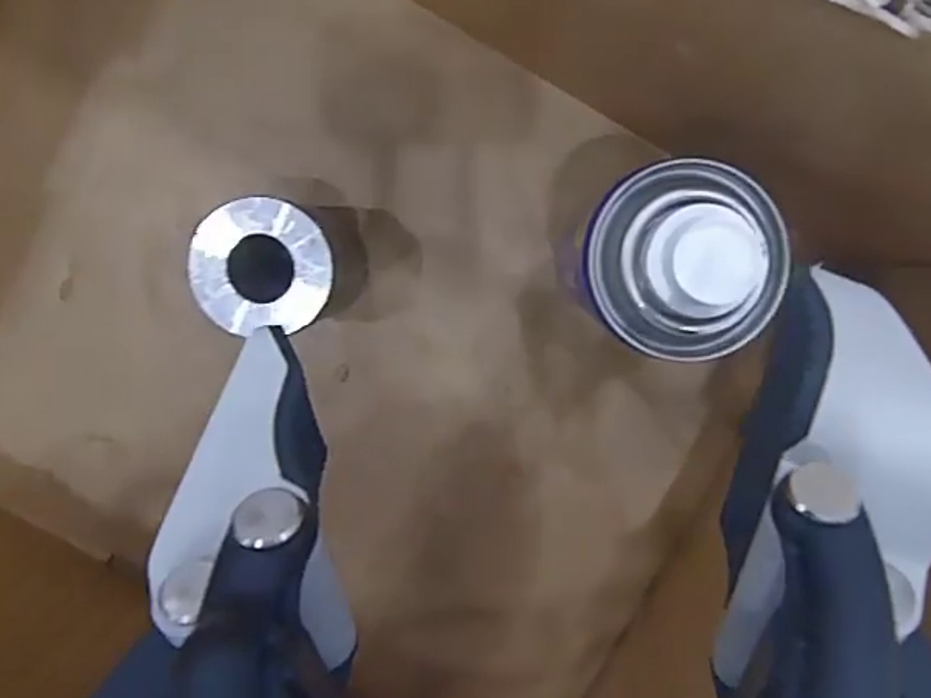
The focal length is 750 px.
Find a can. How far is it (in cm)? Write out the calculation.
Position in the image: (680, 262)
Edge pixels: (613, 334), (760, 187)
Span in pixels = √((760 − 613)² + (334 − 187)²) = 208 px
Real span ≈ 4.3 cm
Depth = focal length × real span ÷ span in pixels = 750 × 4.3 ÷ 208 = 15.5 cm
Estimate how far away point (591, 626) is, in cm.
26.2
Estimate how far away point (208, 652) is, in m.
0.074
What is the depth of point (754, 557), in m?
0.084
